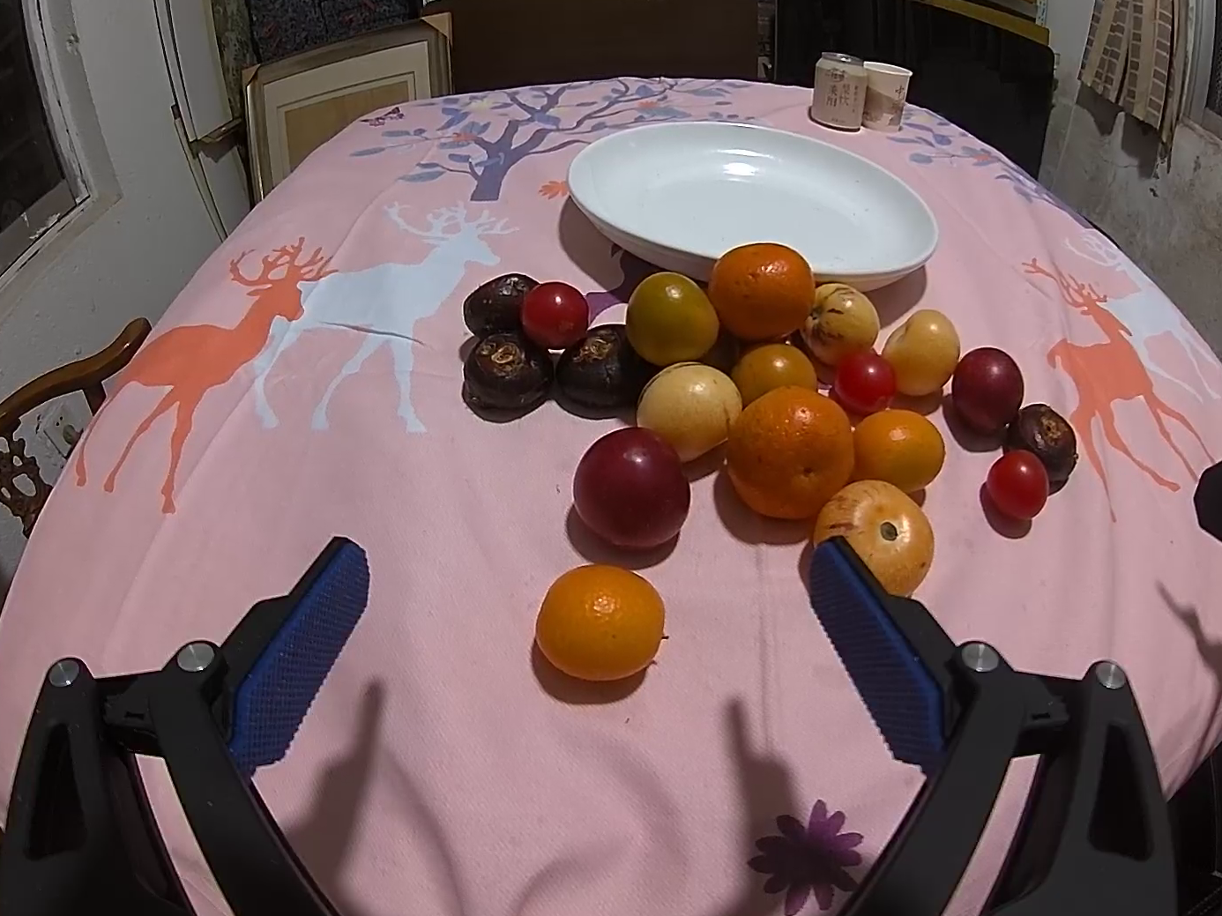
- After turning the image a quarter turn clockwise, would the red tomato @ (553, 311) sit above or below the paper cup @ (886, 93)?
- above
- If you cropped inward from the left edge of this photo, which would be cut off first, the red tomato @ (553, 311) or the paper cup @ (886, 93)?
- the red tomato
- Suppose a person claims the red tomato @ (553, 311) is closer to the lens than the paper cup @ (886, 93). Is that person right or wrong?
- right
